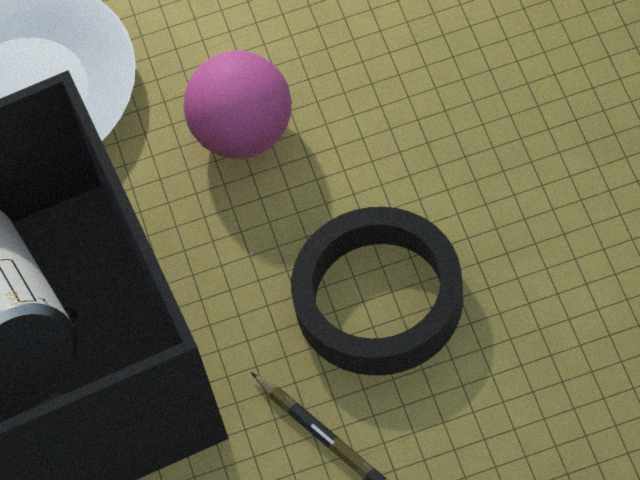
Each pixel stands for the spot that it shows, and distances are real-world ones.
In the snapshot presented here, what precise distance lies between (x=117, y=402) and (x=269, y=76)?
0.248 meters

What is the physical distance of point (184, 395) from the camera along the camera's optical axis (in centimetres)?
115.2

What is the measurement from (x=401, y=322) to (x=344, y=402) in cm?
6.1

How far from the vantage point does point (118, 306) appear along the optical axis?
4.149 ft

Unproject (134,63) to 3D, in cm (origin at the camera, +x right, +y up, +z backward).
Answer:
(-11.8, 11.2, -133.0)

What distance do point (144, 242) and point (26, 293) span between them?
0.075m

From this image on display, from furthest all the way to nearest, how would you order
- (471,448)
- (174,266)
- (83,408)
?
(174,266) → (471,448) → (83,408)

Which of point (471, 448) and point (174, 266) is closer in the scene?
point (471, 448)

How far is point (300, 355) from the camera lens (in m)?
1.239

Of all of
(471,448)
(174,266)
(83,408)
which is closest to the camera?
(83,408)

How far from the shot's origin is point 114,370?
1.244m

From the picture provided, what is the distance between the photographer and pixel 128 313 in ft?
4.139

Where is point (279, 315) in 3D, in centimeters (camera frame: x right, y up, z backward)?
(-2.4, -4.5, -125.4)

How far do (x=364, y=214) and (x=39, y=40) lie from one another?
264 millimetres

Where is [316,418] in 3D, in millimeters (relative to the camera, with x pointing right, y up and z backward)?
(-2, -104, -1218)

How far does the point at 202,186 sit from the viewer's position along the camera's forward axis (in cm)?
130.4

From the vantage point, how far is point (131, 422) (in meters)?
1.151

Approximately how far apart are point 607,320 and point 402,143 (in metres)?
0.176

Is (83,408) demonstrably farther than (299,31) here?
No

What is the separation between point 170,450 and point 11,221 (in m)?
0.197

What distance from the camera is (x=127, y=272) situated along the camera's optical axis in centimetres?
127.6

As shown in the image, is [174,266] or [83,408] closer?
[83,408]

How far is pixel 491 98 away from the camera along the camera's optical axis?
1314 mm
